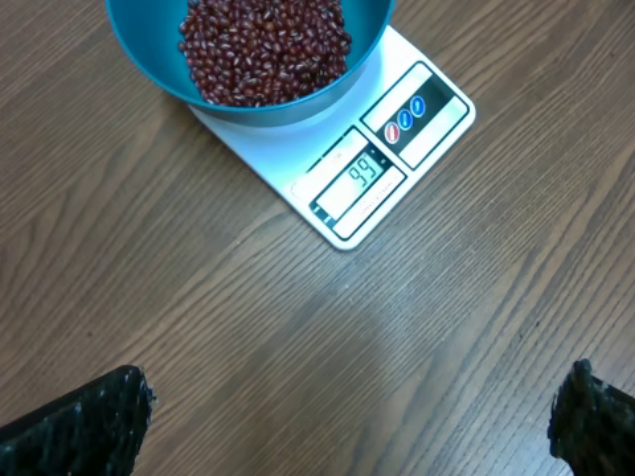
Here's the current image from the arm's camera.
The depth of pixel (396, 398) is 0.303 metres.
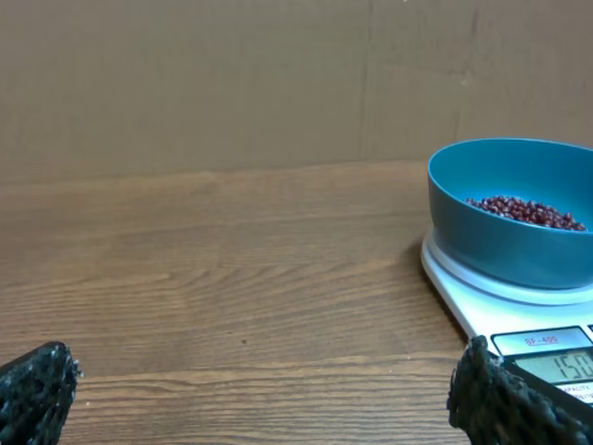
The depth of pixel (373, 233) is 0.450 metres.
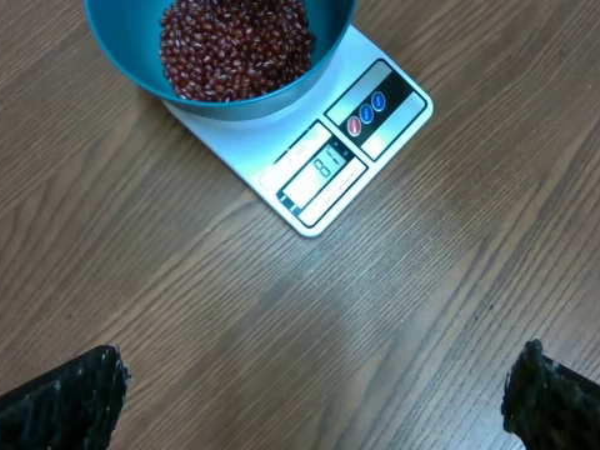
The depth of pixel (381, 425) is 0.299 metres.
